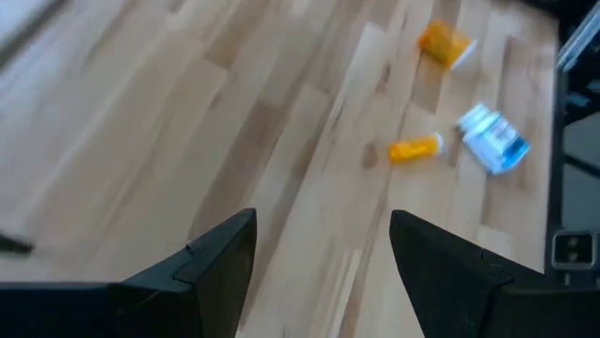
Question: If the robot shifts sideways to the camera's left, does it go away from or toward the white bottle at (494, 141)?
Answer: away from

Question: Which direction, left or right, do you sweep the white bottle at (494, 141) to get it farther from the gripper, as the camera sees it?
Answer: right

Question: Turning the picture 90 degrees anticlockwise into portrait, which half would hold the orange white-capped bottle at (426, 145), the top or bottom?
Answer: top

Question: If the orange white-capped bottle at (426, 145) were pushed directly away from the centre of the photo, which way would it move in the image, left or right?
Answer: right

